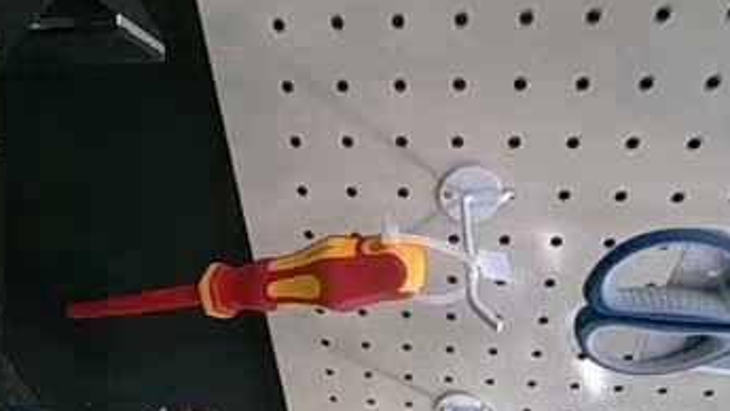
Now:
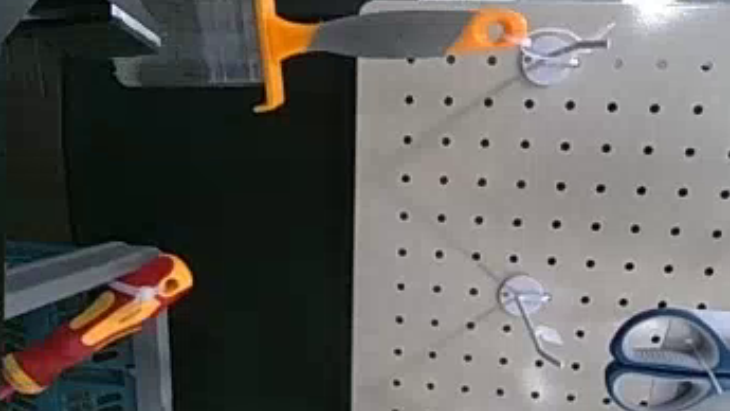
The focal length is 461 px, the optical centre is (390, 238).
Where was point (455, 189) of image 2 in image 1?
[358, 38]
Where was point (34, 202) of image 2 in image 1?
out of view
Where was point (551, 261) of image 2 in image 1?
[513, 143]
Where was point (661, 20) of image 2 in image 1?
out of view
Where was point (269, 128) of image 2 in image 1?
out of view
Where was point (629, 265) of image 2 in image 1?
[632, 142]
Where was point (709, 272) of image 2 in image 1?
out of view
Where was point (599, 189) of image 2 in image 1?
[590, 19]
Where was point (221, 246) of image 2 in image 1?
[59, 151]
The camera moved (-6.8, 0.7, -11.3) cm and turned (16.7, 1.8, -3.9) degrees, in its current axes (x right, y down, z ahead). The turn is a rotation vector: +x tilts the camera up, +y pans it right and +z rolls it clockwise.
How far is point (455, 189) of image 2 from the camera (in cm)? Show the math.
Same point in image 1: (358, 38)
Lens distortion: small
With the camera's turn undone = (358, 38) rotated by (-16.7, -1.8, 3.9) degrees = (355, 181)
Disparity in x = 355 - 455 = -100 px
Pixels from centre = 355 - 390 = -35 px
Depth = (focal length * move right - pixels from centre * move ahead) / disparity = (461 * (-6.8) - (-35) * (-11.3)) / (-100) = (-3134.8 - 395.5) / (-100) = -3530.3 / (-100) = 35.3 cm
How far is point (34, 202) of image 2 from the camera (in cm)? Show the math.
Same point in image 1: out of view, so can't triangulate
Depth by eye: about 40.2 cm
